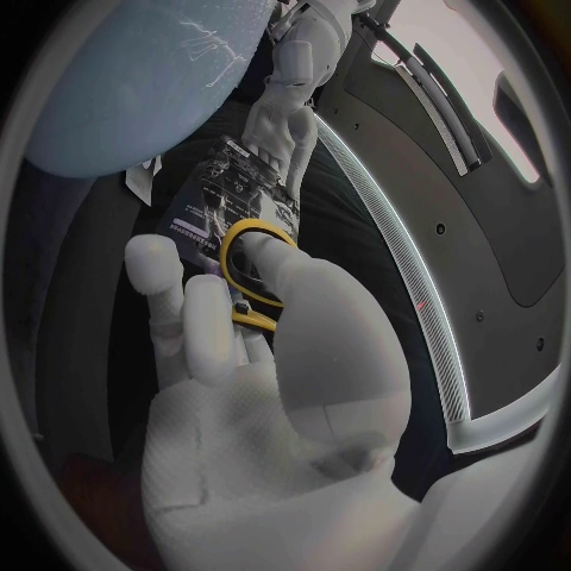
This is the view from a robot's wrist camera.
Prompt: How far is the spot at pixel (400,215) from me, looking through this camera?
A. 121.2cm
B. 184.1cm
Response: A

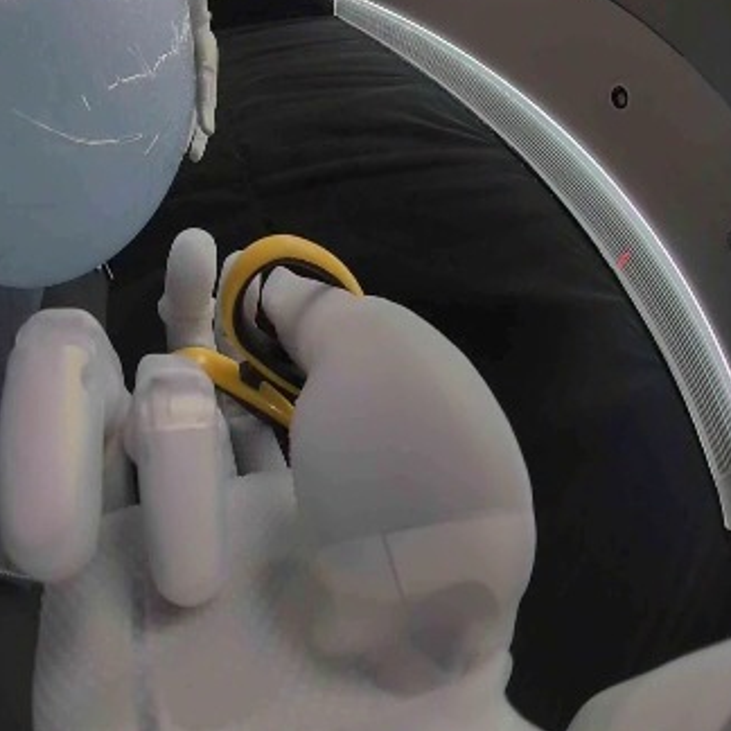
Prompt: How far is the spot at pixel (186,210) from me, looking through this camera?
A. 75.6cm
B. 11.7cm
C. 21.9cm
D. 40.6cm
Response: A

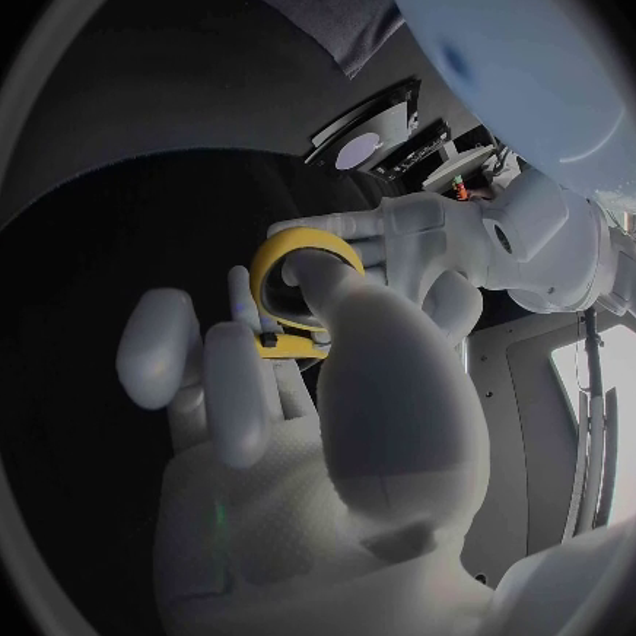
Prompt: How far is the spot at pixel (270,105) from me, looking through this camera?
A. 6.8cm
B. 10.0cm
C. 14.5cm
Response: C

